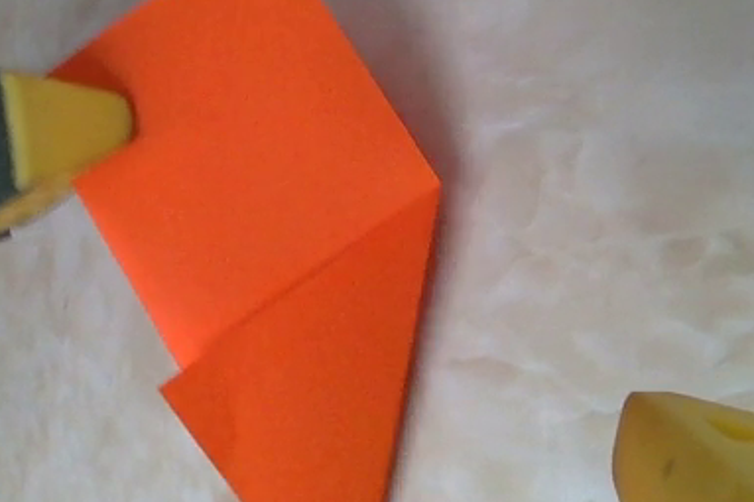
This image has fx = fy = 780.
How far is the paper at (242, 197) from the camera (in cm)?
23.3
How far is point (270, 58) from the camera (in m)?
0.233
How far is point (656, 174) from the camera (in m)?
0.181
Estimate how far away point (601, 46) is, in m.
0.198
